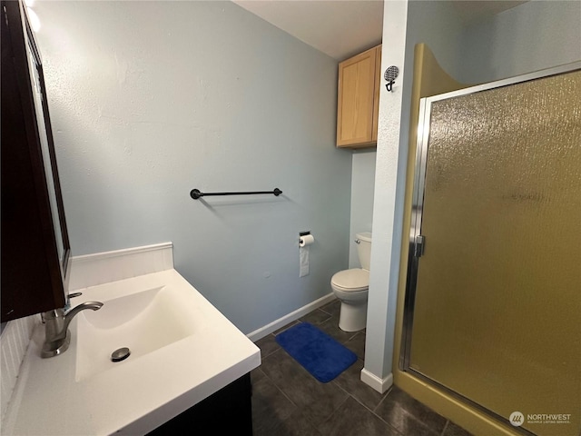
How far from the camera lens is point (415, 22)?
1210 millimetres

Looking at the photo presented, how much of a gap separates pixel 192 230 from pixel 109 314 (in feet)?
1.93

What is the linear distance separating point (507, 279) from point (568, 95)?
762 mm

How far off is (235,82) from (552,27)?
2029 mm

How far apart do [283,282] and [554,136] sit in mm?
1775

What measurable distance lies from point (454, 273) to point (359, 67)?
5.54ft

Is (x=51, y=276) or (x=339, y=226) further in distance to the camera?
(x=339, y=226)

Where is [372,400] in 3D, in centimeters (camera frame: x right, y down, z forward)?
(48, 106, 140)

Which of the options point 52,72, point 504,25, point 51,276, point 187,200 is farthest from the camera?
point 504,25

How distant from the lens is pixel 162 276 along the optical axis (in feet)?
4.24

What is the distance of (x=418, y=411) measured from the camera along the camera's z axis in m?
1.33

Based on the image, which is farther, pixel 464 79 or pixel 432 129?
pixel 464 79

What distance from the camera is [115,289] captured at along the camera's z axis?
1141 mm

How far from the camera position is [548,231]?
3.22 feet

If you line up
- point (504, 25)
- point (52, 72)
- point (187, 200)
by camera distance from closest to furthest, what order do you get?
point (52, 72) → point (187, 200) → point (504, 25)

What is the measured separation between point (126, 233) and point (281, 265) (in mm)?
1132

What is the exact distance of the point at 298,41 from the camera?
184 cm

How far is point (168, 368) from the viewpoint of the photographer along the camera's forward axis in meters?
0.65

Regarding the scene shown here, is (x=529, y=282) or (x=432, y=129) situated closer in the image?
(x=529, y=282)

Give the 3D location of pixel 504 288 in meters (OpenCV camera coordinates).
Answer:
(0.98, 0.32, 1.11)

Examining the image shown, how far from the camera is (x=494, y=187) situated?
1.10 m

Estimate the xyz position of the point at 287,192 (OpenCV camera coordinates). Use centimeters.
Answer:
(-3, -21, 195)

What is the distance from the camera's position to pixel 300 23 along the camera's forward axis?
1.68 meters
